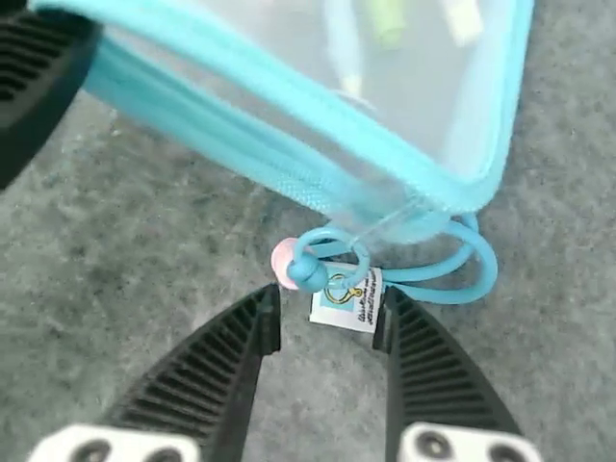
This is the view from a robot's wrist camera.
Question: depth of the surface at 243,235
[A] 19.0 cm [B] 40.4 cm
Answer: [A] 19.0 cm

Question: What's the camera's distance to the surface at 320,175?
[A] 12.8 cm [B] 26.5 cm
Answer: [A] 12.8 cm

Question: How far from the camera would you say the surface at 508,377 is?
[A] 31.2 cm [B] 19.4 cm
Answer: [B] 19.4 cm

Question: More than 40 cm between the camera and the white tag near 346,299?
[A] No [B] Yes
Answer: [A] No

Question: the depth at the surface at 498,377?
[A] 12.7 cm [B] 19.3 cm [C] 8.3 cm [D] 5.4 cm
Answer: [B] 19.3 cm

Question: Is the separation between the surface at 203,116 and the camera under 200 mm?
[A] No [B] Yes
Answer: [B] Yes

